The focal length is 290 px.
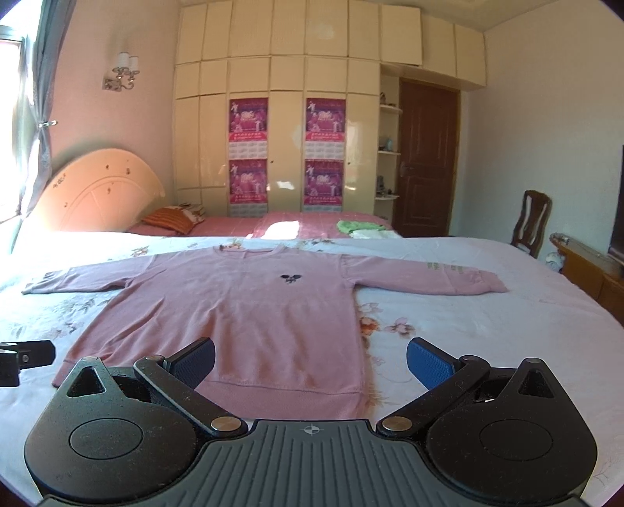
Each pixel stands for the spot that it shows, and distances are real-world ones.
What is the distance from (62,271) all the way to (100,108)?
1.521 meters

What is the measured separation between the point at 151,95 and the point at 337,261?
2.466 m

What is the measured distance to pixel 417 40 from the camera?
2.092 m

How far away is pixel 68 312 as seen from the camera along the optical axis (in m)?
0.398

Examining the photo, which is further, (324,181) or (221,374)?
(324,181)

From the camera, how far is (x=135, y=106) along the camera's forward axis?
172.8cm

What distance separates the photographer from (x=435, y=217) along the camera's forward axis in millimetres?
3363

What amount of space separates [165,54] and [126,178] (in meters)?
1.389

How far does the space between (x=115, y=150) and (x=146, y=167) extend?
45.7 centimetres

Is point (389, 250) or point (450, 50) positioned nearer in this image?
point (389, 250)

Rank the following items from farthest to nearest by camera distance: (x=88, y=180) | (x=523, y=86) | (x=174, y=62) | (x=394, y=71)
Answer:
1. (x=394, y=71)
2. (x=174, y=62)
3. (x=523, y=86)
4. (x=88, y=180)

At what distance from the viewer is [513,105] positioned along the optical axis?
77.61 inches

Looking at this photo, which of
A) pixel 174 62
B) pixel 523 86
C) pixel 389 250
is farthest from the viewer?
pixel 174 62

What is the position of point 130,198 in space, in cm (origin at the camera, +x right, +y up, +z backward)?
(-135.6, 53.7, -181.5)

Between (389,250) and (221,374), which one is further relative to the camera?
(389,250)

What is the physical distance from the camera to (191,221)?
207.6 cm

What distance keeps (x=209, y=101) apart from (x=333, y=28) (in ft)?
4.599

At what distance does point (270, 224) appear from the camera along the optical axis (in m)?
1.990

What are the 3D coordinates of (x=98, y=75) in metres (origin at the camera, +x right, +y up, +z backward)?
(-1.394, 1.267, -1.174)

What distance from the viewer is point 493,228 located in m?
2.673

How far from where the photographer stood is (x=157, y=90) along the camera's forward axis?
199.0 centimetres

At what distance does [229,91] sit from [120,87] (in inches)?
43.74

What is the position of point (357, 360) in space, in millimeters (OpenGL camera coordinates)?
(53, -108, -337)
